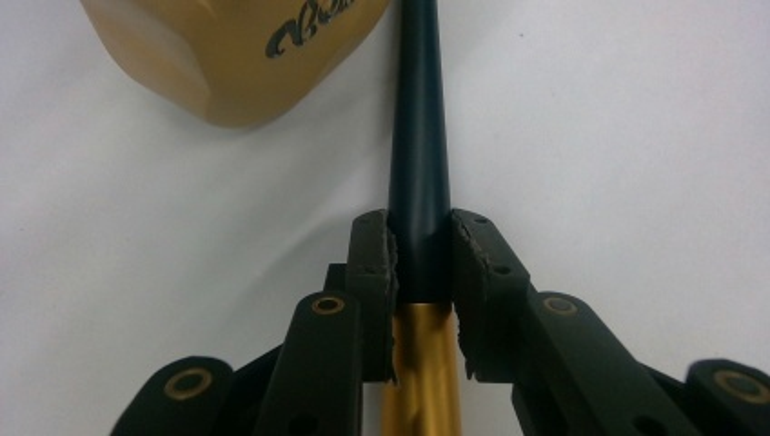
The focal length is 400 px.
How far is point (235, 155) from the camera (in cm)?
11.6
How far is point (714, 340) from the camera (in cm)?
11.1
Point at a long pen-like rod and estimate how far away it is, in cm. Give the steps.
Position in the image: (418, 217)
Endpoints: (393, 151), (445, 151)
Size in the image = 445 - 393 = 52 px
Actual size ≈ 1.2 cm
Depth = focal length * actual size / size in the image = 400 * 1.2 / 52 = 9.2 cm
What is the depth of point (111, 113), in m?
0.117
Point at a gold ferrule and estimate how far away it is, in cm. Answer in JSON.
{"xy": [420, 402], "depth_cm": 7.8}
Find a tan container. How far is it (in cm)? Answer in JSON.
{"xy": [233, 57], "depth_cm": 8.2}
